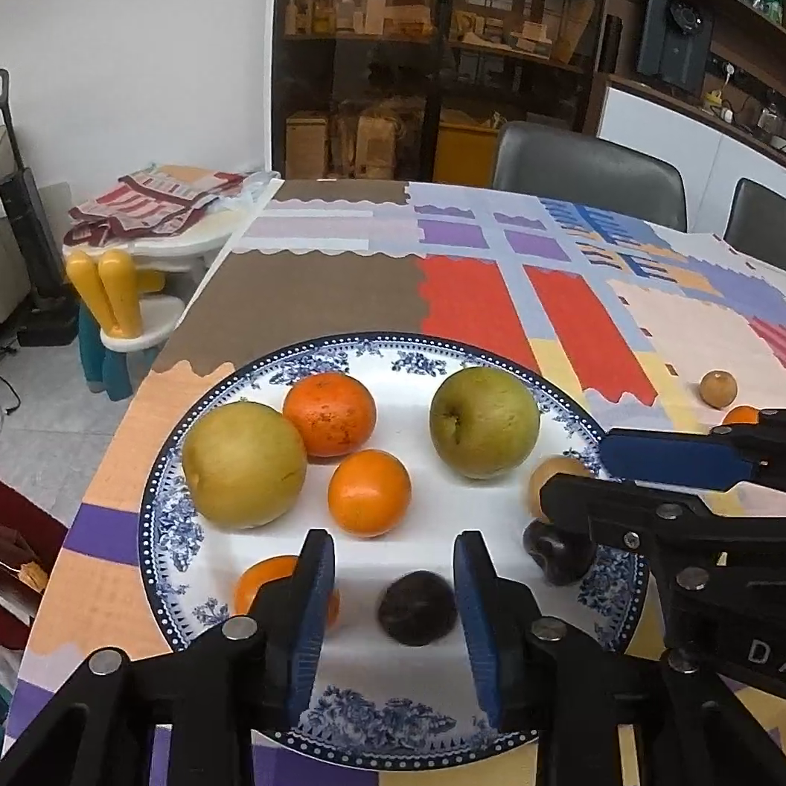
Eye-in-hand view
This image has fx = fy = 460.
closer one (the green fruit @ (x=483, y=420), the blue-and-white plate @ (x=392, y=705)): blue-and-white plate
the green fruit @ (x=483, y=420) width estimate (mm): 46
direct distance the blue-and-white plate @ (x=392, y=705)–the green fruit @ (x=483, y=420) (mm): 109
